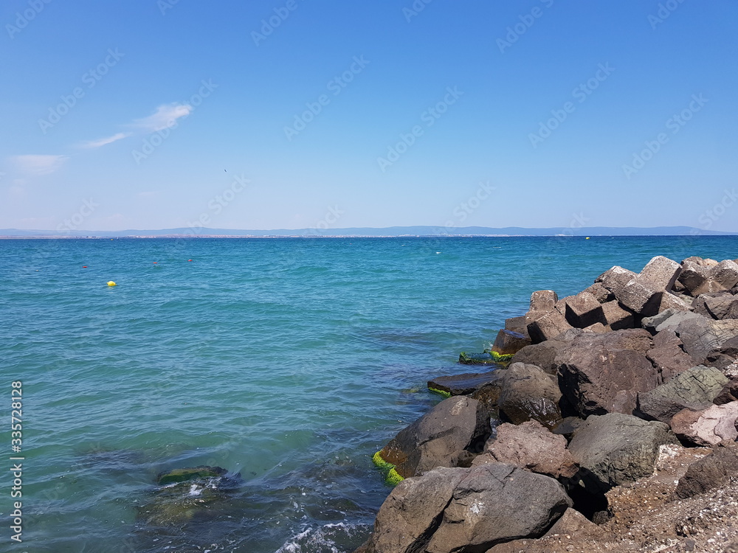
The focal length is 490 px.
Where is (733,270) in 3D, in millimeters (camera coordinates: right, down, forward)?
(9490, -144, 12703)

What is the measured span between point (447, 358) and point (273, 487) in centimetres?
700

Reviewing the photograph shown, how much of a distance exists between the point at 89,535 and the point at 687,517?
6.31 m

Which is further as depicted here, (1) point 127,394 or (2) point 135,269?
(2) point 135,269

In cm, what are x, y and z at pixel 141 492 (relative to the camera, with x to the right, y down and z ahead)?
(-312, 296, 670)

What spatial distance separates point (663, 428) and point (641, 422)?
0.78 ft

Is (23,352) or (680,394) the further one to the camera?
(23,352)

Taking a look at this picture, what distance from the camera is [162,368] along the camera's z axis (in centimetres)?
1223

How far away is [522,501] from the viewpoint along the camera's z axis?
4.65 metres

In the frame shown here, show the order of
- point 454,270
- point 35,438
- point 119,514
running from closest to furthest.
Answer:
point 119,514 < point 35,438 < point 454,270

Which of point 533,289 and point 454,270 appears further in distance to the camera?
point 454,270

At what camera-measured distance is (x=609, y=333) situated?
8.84 m

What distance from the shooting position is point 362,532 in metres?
5.67

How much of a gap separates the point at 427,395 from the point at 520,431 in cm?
409

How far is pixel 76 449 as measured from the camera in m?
7.96

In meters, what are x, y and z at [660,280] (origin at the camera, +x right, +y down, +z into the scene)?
(7.58, 0.11, 12.69)

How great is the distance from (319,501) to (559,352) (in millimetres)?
4572

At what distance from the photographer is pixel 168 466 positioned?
7387 millimetres

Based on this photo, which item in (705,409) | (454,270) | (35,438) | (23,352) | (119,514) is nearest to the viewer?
(705,409)

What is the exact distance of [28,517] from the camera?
626cm

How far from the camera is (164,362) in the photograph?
1277cm

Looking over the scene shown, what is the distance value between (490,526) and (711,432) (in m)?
2.55

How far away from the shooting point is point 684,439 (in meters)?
5.19
